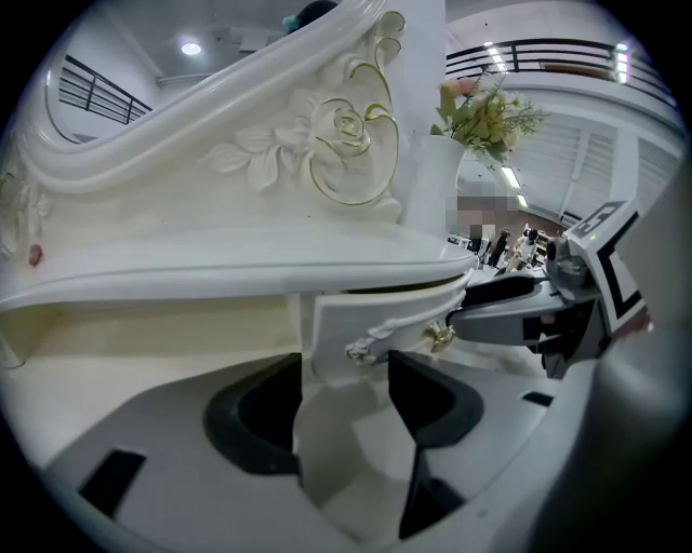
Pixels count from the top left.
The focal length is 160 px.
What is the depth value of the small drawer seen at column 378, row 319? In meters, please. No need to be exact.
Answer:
Looks like 0.08 m.
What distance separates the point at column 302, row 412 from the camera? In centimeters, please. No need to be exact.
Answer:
I'd say 8 cm.
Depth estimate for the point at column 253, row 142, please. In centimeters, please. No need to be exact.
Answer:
Estimated at 11 cm.
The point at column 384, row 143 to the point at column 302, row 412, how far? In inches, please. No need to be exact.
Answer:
That's roughly 11 in.
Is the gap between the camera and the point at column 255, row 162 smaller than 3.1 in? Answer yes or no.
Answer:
no
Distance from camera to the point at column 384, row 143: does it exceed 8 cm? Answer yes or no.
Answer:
yes
